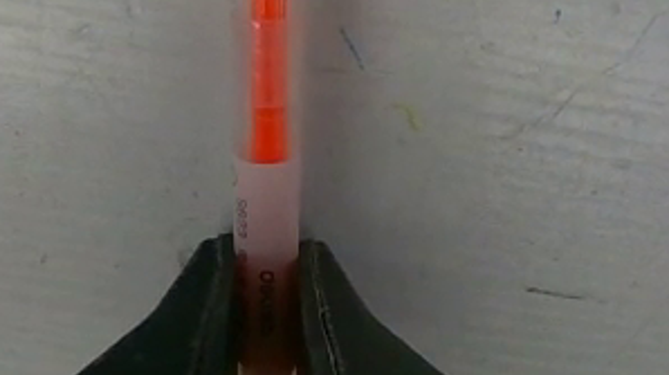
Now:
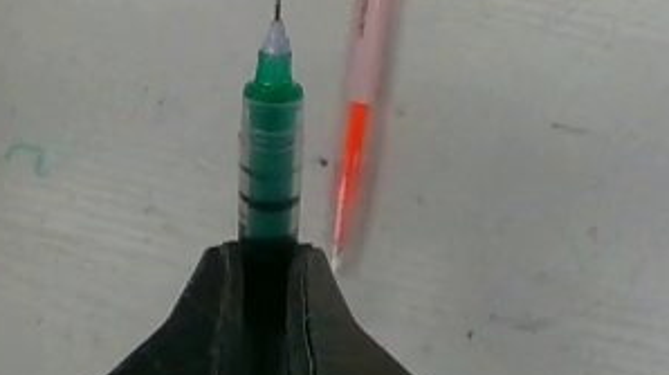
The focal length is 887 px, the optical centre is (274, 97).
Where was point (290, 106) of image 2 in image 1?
moved
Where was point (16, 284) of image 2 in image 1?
out of view
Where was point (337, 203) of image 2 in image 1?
out of view
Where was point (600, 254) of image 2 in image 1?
out of view
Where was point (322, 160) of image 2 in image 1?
hidden
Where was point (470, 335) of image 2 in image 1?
out of view
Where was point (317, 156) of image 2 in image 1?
hidden
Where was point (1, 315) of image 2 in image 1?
out of view
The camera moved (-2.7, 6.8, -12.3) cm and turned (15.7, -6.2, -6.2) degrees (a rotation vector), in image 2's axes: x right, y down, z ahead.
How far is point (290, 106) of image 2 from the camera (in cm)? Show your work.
In image 1: it moved, so can't triangulate
Depth by eye ≈ 13.0 cm
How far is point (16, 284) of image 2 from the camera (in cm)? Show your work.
In image 1: out of view, so can't triangulate
Depth by eye ≈ 29.2 cm
